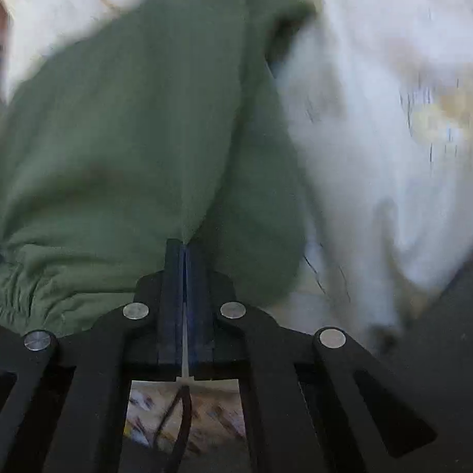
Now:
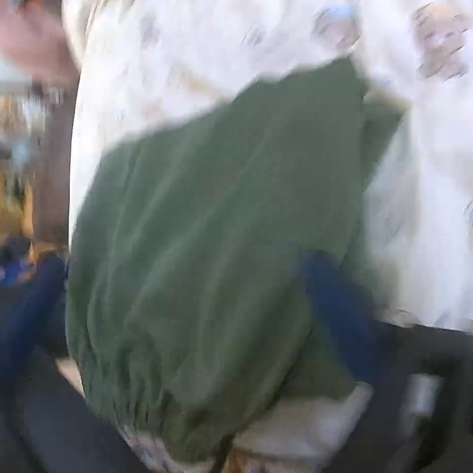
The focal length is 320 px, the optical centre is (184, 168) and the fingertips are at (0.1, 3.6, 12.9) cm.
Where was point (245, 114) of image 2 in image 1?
[143, 19]
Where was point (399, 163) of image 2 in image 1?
[318, 55]
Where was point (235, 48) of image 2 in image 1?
out of view
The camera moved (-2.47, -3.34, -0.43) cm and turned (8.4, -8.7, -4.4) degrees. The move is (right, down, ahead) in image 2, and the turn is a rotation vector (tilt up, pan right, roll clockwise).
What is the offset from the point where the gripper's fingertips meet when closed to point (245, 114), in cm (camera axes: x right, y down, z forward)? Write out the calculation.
Match in image 1: (143, 19)
Lens distortion: too large to triangulate
Estimated depth ≈ 22.2 cm
Right of the camera = (x − centre x) × depth / focal length = (245 − 184) × 22.2 / 320 = 4.2 cm
Down from the camera = (y − centre y) × depth / focal length = (114 − 168) × 22.2 / 320 = -3.7 cm
Offset = (right, down, depth) − fingertips = (4.2, -3.7, 22.2) − (0.1, 3.6, 12.9) = (4.1, -7.3, 9.3) cm
Between the fingers? no
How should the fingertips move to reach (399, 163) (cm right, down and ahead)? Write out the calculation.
Match in image 1: (318, 55)
Lens distortion: too large to triangulate
Estimated depth ≈ 17.8 cm
Right of the camera ≈ 14.4 cm
Down from the camera ≈ -0.3 cm
Offset = (right, down, depth) − fingertips = (14.4, -0.3, 17.8) − (0.1, 3.6, 12.9) = (14.3, -3.9, 4.9) cm
Between the fingers? no
